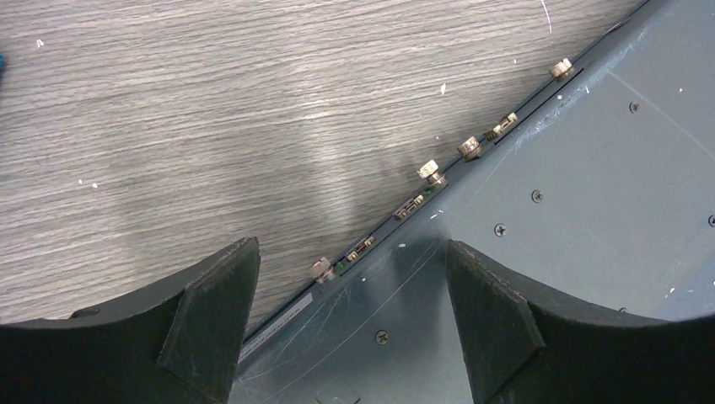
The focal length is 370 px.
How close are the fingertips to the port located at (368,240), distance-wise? About 0.020 metres straight-line.
